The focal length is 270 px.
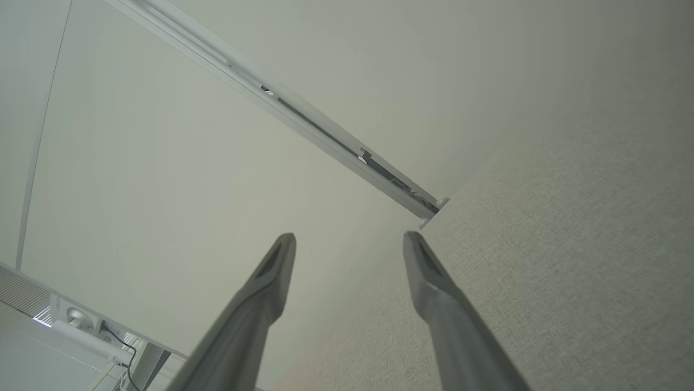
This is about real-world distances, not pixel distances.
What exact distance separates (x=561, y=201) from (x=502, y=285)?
0.095 m

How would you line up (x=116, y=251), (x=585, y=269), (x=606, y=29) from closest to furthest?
(x=585, y=269) < (x=606, y=29) < (x=116, y=251)

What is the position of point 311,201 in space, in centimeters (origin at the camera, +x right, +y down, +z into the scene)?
(-10.0, -3.9, 74.6)

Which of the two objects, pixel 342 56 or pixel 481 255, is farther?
pixel 342 56

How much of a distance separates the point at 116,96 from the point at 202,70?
24.8 centimetres

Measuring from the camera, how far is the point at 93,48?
0.621 m

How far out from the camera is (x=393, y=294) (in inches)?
15.92

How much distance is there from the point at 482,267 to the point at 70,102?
3.342 ft

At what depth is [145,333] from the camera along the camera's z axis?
980mm

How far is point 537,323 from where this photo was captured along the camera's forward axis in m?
0.198

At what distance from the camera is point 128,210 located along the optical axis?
0.784 m

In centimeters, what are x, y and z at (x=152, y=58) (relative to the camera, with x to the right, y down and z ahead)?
(-46.5, -37.5, 62.4)

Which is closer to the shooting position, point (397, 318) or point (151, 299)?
point (397, 318)

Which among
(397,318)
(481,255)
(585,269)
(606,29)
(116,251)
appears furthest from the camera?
(116,251)

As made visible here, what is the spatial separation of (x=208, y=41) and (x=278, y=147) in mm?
273

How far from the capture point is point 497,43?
564mm

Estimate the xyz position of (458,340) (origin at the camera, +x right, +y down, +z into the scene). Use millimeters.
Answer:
(28, 31, 67)

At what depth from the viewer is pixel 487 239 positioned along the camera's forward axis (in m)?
0.297

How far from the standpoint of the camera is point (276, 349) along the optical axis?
97.2 cm

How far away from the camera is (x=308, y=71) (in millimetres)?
624

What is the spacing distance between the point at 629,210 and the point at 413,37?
0.548 metres

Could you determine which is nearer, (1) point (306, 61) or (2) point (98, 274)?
(1) point (306, 61)

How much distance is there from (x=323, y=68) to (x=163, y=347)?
1.124 m
